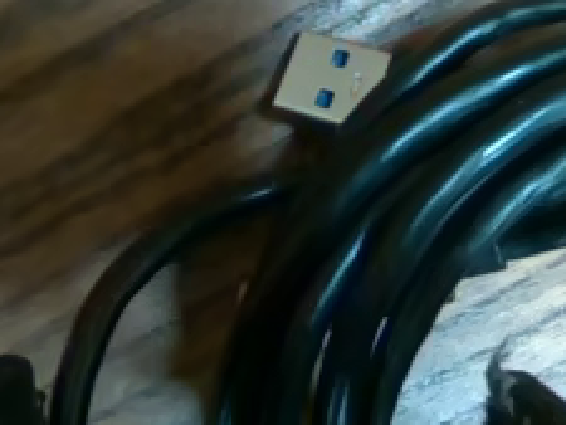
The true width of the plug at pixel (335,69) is 0.012 metres.
